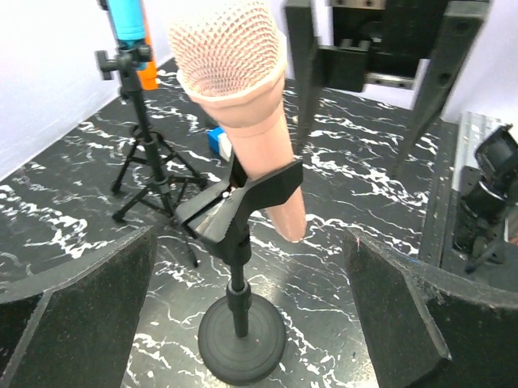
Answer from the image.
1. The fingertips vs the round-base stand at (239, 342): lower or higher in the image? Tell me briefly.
In the image, the fingertips appear higher than the round-base stand at (239, 342).
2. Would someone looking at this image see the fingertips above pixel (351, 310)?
Yes.
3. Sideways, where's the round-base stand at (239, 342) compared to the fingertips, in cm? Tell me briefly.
Roughly 1.4 centimetres to the left.
